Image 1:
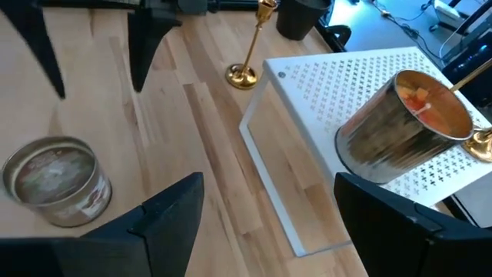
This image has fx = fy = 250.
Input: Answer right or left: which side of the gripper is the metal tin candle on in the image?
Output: right
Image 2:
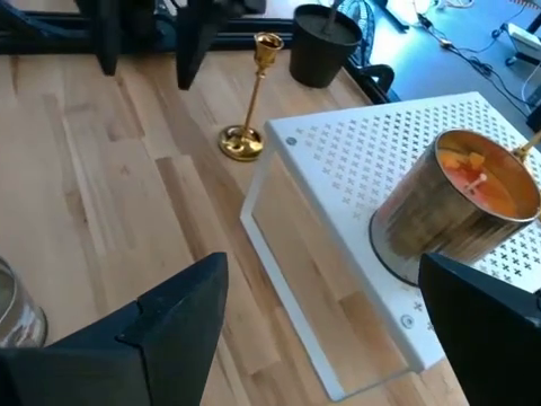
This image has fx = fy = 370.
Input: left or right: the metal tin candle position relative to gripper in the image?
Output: right
